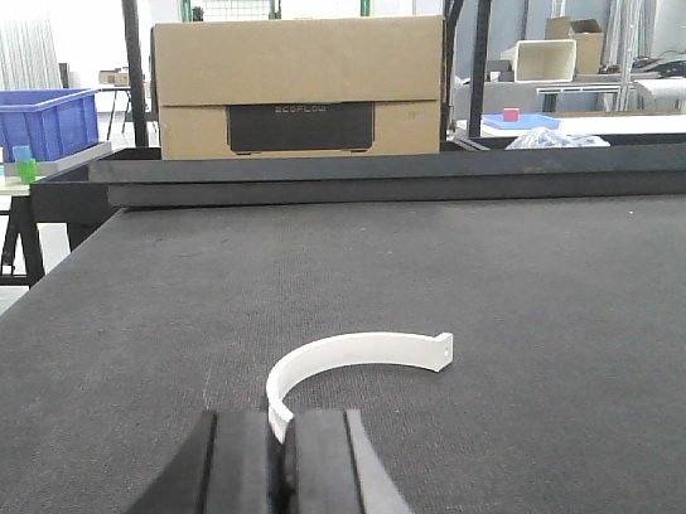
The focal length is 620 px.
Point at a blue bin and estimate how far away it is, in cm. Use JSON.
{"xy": [48, 120], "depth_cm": 163.8}
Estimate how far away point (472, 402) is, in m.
0.444
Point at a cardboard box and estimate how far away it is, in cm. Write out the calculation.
Location: (314, 87)
Edge pixels: (158, 92), (440, 84)
Apparent size = √((440 - 158)² + (92 - 84)²) = 282 px
Physical size ≈ 46.0 cm
Distance = focal length × physical size / apparent size = 620 × 46.0 / 282 = 101.1 cm
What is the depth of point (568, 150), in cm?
101.4
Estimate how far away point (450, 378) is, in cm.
47.7
